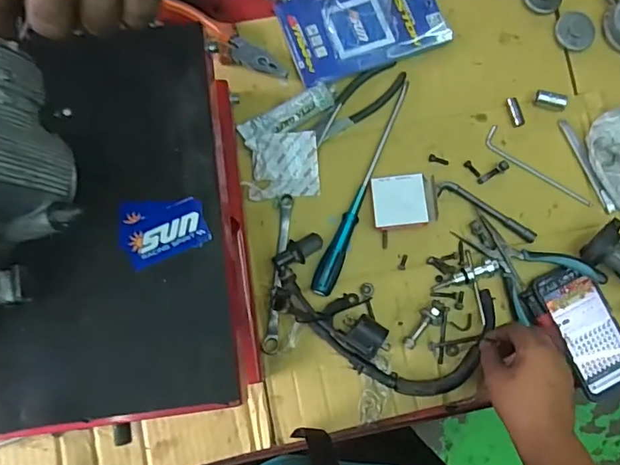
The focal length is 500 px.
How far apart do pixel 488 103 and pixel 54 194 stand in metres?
0.527

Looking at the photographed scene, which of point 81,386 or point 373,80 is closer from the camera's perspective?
point 81,386

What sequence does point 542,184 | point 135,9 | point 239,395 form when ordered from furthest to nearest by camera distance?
point 542,184
point 239,395
point 135,9

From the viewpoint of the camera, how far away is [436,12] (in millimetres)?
662

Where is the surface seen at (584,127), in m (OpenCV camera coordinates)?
(0.371, -0.142, 0.640)

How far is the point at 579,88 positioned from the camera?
25.39 inches

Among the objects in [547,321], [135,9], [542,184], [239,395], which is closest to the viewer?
[135,9]

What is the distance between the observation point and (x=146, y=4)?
0.298m

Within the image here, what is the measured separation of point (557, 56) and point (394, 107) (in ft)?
0.784

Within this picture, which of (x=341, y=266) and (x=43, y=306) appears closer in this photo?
(x=43, y=306)

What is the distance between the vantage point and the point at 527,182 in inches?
24.72

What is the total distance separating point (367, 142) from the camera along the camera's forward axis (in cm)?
64.0

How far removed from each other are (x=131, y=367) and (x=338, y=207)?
299 mm

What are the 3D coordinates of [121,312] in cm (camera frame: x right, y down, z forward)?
(-16.6, 7.2, 47.1)

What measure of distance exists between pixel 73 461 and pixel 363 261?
0.401 meters

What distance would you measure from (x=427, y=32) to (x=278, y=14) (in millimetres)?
196

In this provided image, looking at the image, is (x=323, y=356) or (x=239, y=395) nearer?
(x=239, y=395)

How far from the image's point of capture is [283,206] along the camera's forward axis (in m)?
0.634

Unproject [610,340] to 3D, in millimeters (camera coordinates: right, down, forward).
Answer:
(376, 135, 581)

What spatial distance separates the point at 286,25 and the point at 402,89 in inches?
6.76

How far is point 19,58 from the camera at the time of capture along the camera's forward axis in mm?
303

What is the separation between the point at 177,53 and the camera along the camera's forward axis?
18.99 inches

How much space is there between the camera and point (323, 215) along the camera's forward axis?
636 millimetres
